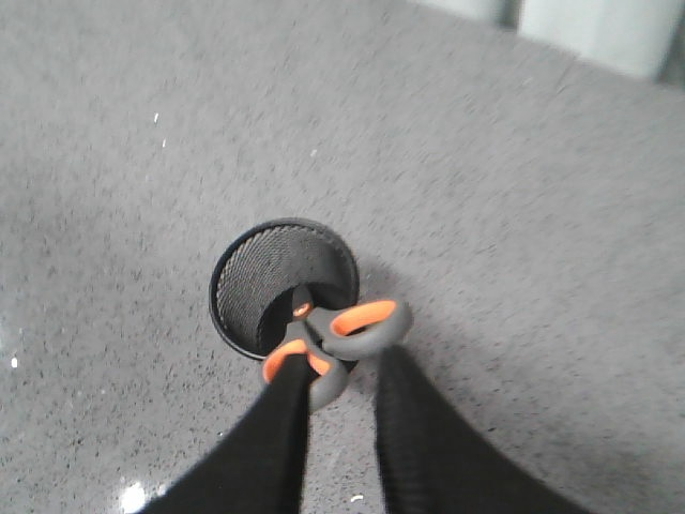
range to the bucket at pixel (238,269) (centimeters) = 33.0
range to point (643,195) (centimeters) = 40.8
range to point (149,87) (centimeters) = 52.2
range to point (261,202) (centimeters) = 44.7
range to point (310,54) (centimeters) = 51.5
